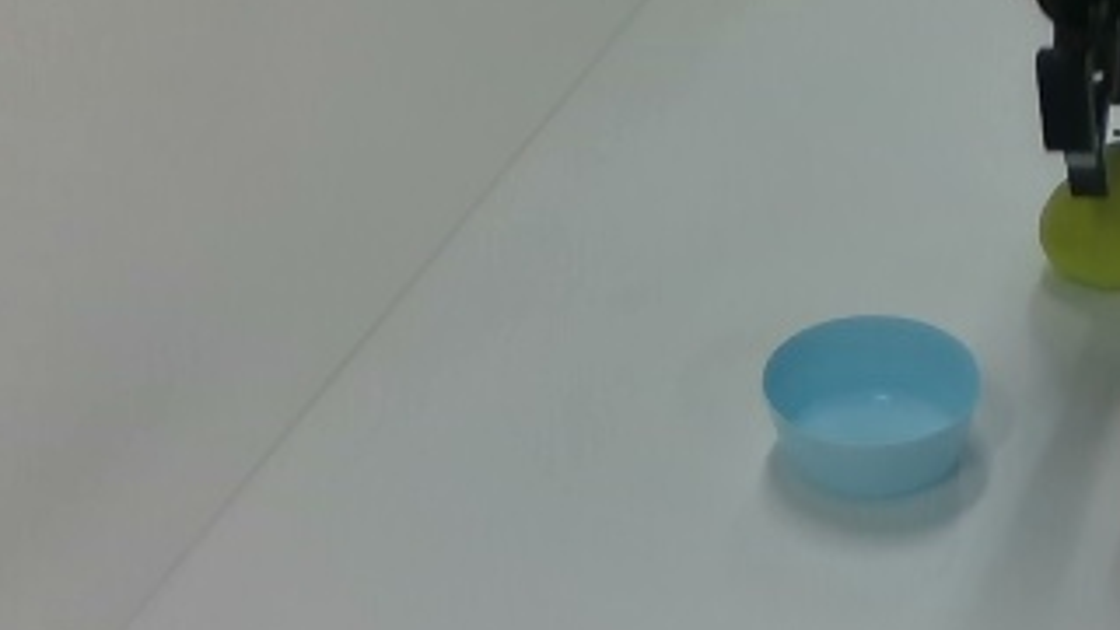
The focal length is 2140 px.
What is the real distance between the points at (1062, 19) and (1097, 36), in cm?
2.1
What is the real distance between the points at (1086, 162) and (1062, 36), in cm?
7.3
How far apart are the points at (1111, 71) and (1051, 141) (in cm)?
5.1
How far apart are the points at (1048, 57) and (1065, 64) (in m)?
0.010
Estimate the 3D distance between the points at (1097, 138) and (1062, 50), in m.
0.053
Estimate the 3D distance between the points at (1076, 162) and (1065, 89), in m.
0.052
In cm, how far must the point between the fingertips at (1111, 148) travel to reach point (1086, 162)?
6.1
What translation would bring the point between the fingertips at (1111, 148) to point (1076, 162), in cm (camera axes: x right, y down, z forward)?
-3.0, 1.3, -5.4
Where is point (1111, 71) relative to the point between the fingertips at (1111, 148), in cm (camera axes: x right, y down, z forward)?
-1.4, -3.4, -7.3
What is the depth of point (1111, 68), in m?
1.149
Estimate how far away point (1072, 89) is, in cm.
113.1
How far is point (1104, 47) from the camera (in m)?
1.149
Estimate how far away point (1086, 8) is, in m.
1.126
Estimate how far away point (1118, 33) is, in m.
1.148
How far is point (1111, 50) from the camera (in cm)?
114.9
